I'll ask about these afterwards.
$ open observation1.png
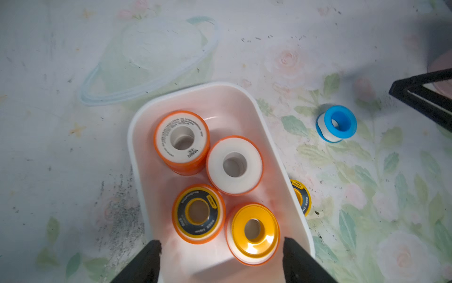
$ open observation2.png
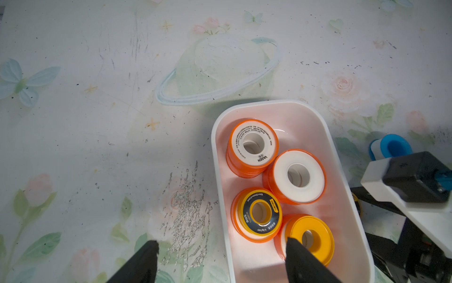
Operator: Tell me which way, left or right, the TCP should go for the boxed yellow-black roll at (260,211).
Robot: Right
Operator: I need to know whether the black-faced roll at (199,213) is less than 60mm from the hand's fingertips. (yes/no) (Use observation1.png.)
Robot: No
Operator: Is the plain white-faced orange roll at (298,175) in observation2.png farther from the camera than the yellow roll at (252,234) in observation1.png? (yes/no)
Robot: Yes
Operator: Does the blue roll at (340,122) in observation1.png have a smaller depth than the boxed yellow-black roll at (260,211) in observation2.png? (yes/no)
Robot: No
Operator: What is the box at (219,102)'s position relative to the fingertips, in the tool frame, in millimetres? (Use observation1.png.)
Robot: Left by 2mm, up by 39mm and forward by 186mm
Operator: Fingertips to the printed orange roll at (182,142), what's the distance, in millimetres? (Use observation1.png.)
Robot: Approx. 149mm
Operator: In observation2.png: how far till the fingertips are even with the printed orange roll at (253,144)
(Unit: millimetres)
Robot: Approx. 160mm
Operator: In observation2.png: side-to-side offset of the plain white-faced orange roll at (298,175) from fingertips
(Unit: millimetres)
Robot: Right by 119mm
